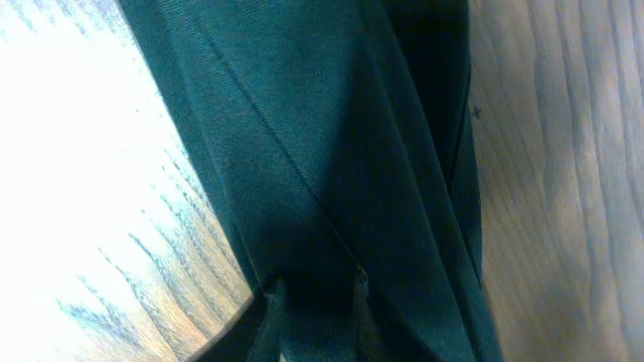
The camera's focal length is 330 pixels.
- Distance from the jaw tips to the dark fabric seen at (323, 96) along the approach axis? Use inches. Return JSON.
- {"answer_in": 1.8}
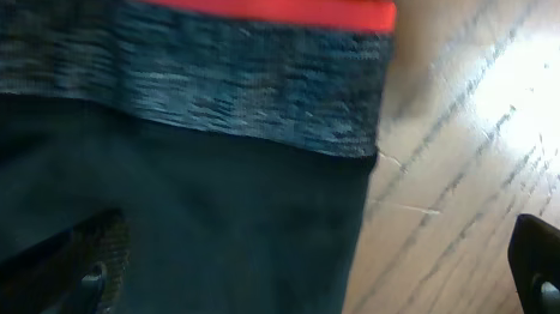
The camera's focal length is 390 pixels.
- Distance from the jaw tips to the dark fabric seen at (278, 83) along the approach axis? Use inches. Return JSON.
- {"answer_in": 1.5}
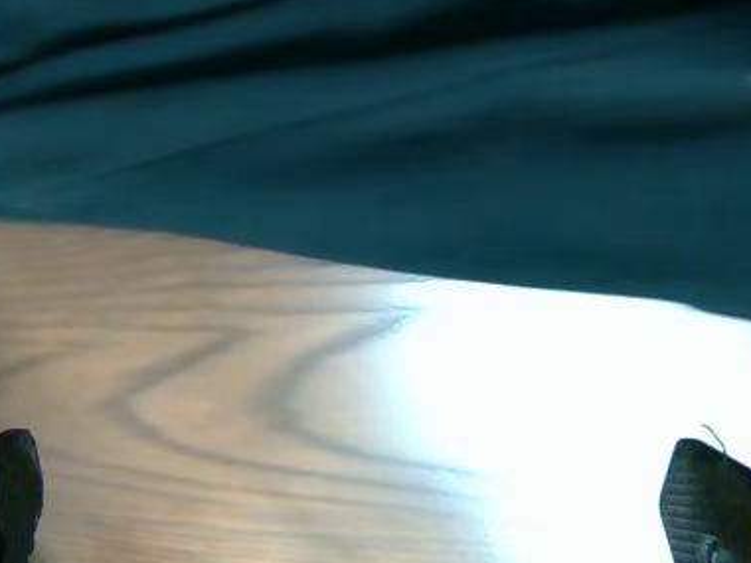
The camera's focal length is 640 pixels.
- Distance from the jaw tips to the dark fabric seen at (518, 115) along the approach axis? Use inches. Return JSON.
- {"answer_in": 5.5}
